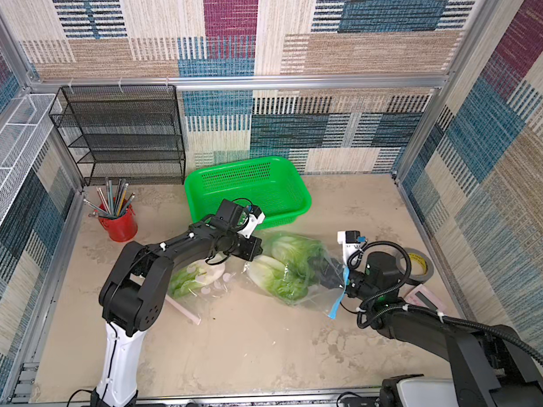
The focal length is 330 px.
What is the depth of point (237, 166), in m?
1.146
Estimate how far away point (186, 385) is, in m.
0.800
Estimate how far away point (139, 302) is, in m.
0.542
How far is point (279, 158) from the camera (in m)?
1.169
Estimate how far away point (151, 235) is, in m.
1.078
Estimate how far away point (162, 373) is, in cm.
82.3
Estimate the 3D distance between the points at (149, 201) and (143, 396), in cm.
60.6
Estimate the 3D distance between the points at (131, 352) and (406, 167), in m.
1.104
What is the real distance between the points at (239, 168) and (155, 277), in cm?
67.0
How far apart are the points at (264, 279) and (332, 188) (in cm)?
48.4
